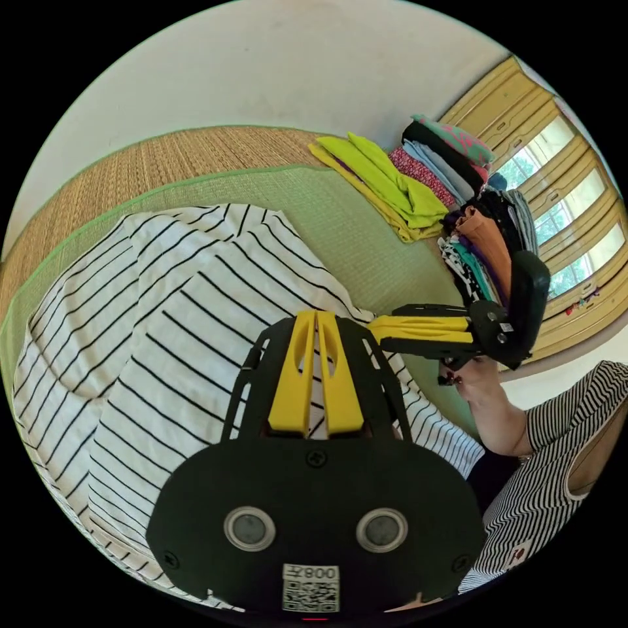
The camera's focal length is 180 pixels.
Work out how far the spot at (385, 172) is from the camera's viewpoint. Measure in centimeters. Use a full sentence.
The spot at (385, 172) has a depth from the camera of 35.0 centimeters.
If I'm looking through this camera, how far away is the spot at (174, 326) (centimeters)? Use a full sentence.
Seen from the camera, the spot at (174, 326) lies at a depth of 13.6 centimeters.
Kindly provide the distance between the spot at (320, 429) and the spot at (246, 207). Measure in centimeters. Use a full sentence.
Measured in 3D, the distance from the spot at (320, 429) to the spot at (246, 207) is 28.4 centimeters.
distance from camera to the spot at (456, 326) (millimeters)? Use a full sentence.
The spot at (456, 326) has a depth from the camera of 194 millimeters.
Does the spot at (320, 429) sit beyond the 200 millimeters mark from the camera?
nope
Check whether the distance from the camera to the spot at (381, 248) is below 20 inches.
yep
